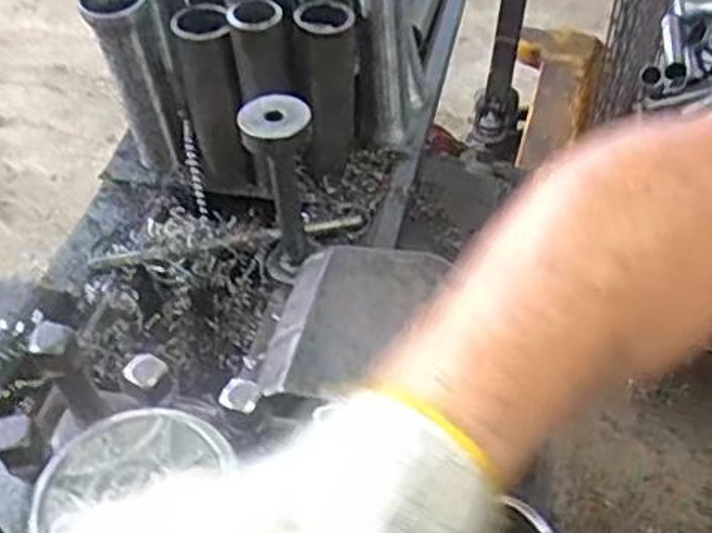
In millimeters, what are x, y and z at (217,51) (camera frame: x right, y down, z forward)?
(-118, -183, 737)

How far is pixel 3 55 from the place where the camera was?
8.521 ft

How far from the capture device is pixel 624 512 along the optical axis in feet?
4.833

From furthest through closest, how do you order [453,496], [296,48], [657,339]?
[296,48] → [657,339] → [453,496]

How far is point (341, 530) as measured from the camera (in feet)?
0.599

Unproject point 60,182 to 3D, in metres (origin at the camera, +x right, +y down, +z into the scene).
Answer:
(-0.739, -0.208, 2.174)

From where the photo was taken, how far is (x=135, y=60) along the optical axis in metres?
0.757

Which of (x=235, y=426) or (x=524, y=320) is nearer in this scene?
(x=524, y=320)

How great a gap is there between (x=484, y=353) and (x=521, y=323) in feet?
0.060

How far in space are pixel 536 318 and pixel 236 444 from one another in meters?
0.199

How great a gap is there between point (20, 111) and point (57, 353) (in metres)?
2.188

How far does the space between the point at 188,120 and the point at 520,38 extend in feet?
3.505

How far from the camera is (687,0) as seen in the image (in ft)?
6.064

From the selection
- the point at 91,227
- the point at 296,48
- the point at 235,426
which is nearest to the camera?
the point at 235,426

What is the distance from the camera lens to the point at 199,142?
0.805 m

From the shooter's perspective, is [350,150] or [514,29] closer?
[350,150]

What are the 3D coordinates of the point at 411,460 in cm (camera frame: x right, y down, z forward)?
(1.3, 4.7, 20.1)

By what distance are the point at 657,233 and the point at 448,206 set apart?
61.1cm

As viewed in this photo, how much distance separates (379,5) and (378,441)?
625 mm

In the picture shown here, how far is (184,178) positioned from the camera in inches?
32.71

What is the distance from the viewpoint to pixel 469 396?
0.717 feet

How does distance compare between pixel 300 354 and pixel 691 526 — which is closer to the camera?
pixel 300 354

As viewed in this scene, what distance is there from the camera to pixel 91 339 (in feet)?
2.281
